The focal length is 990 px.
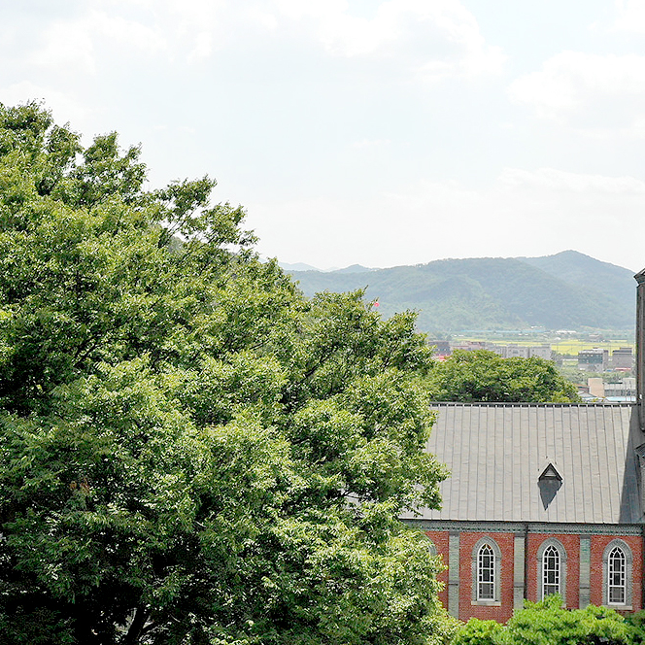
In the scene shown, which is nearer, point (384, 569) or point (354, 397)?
point (384, 569)

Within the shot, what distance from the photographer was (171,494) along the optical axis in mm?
18872

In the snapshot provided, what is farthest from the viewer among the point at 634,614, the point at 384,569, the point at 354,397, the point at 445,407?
the point at 445,407

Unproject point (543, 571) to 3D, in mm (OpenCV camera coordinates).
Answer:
(10088, 11378, 45013)

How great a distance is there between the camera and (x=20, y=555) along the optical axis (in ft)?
63.8

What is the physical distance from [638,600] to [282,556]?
28.1 m

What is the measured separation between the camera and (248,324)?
26.5 m

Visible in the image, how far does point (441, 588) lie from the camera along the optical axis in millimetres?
31130

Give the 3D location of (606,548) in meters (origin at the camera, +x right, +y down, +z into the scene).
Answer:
(12.77, 10.16, 44.30)

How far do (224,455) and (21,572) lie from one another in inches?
200

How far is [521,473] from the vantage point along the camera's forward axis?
1834 inches

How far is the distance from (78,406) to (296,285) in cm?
2051

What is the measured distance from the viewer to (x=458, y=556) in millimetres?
45527

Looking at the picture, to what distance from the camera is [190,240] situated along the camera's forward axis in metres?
32.3

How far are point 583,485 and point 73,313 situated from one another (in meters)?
31.6

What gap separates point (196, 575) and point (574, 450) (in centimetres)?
2905

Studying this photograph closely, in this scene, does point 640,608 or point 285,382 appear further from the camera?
point 640,608

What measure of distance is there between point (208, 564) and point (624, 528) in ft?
92.8

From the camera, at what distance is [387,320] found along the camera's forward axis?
113 feet

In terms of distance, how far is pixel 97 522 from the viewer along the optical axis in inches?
726

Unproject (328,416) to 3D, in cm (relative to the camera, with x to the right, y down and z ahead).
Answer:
(16, 235, 2477)

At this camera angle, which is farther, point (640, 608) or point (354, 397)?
point (640, 608)

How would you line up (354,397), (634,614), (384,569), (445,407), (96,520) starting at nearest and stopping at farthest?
(96,520) → (384,569) → (354,397) → (634,614) → (445,407)
